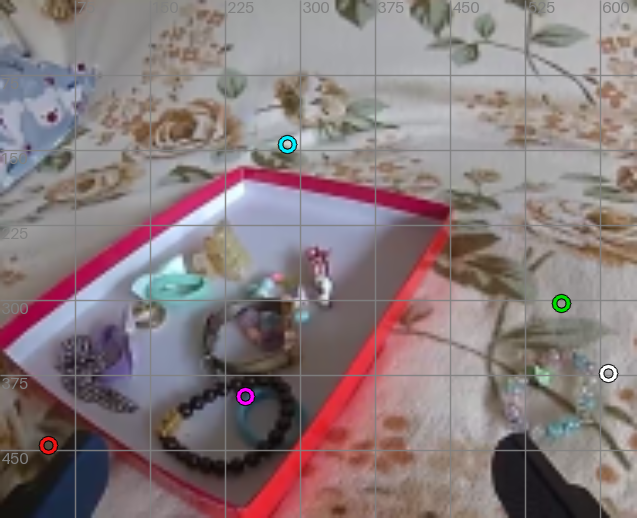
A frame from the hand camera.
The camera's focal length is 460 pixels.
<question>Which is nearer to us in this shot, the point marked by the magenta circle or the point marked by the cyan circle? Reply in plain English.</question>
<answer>Looking at the point marked by the magenta circle and the point marked by the cyan circle, what sits nearer the lens is the point marked by the magenta circle.</answer>
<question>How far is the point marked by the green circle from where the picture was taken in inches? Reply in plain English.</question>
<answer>The distance from the camera to the point marked by the green circle is 11.0 inches.</answer>
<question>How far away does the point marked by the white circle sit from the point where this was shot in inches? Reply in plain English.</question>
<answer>The point marked by the white circle has a depth from the camera of 8.7 inches.</answer>
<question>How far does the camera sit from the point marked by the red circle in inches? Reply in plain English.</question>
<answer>The depth of the point marked by the red circle is 8.5 inches.</answer>
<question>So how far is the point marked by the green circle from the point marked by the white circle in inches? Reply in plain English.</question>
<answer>Between the point marked by the green circle and the point marked by the white circle, the distance is 2.7 inches.</answer>
